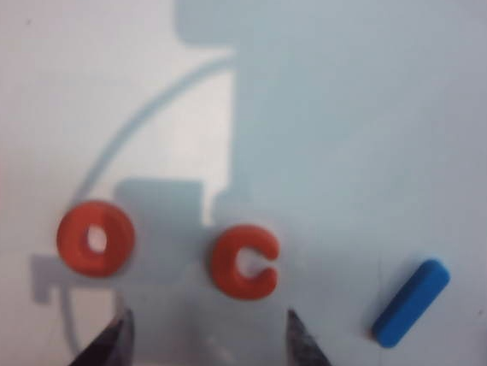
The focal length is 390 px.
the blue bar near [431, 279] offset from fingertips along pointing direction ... 24 millimetres
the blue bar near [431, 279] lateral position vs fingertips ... right: 66 millimetres
